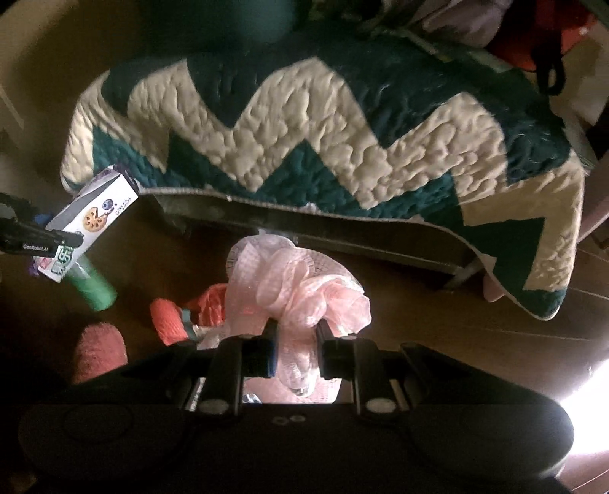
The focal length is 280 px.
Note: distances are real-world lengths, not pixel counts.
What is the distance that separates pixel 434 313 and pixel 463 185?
31.3 cm

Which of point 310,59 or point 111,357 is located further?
point 111,357

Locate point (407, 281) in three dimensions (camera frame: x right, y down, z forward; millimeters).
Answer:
(209, 47, 509)

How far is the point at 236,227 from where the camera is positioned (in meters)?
0.498

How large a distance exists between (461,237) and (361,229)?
0.153 metres

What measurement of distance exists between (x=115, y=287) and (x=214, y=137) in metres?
0.467

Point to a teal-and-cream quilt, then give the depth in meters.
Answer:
[343, 144], 0.235 meters

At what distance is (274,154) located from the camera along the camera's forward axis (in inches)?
10.25

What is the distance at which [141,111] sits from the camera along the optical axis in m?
0.233

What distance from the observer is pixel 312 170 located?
0.273 meters

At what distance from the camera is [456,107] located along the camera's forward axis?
18.0 centimetres

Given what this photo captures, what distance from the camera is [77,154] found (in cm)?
28.3

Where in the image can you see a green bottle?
(93, 287)

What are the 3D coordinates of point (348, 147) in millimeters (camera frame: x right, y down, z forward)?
(44, -98, 236)

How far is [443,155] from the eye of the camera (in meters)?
0.215

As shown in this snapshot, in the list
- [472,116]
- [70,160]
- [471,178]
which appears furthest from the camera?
[70,160]

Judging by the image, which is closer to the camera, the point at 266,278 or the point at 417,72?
the point at 266,278

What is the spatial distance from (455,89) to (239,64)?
196mm

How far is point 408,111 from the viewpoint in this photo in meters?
0.192

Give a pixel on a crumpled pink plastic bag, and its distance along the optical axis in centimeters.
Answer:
(293, 289), 13.4 centimeters
